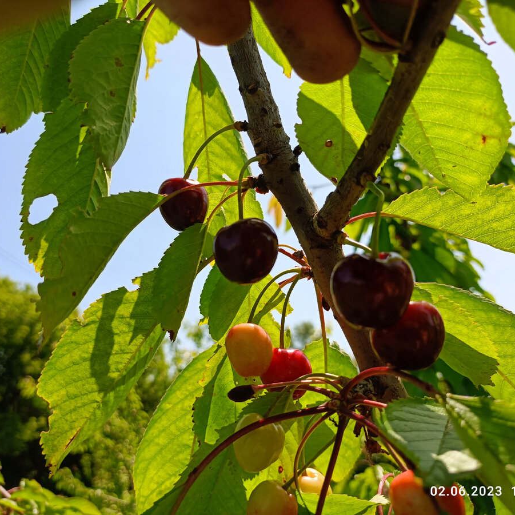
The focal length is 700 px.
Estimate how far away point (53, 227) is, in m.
0.25
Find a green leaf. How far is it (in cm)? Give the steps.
Pixel: (96, 366)
Endpoints: (47, 463), (151, 271)
Size in the image = sqrt((151 - 47)^2 + (463 - 271)^2) = 218 px
Actual size: about 7.2 cm
Depth = focal length * actual size / size in the image = 700 * 7.2 / 218 = 23.1 cm
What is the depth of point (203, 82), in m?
0.30
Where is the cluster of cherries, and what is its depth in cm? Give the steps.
Pixel: (388, 308)
Endpoints: (346, 258), (432, 363)
Size in the image = sqrt((432 - 346)^2 + (363 - 258)^2) = 136 px
Actual size: about 3.2 cm
Depth = focal length * actual size / size in the image = 700 * 3.2 / 136 = 16.5 cm
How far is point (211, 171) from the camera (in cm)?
30.0
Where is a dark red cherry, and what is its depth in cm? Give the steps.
Pixel: (372, 288)
Endpoints: (331, 292), (413, 284)
Size in the image = sqrt((413 - 331)^2 + (292 - 284)^2) = 82 px
Actual size: about 1.9 cm
Depth = focal length * actual size / size in the image = 700 * 1.9 / 82 = 16.2 cm
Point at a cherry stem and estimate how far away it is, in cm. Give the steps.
Pixel: (390, 372)
Endpoints: (350, 379), (442, 394)
Size in the image = sqrt((442 - 350)^2 + (394 - 379)^2) = 93 px
Actual size: about 2.4 cm
Depth = focal length * actual size / size in the image = 700 * 2.4 / 93 = 18.1 cm
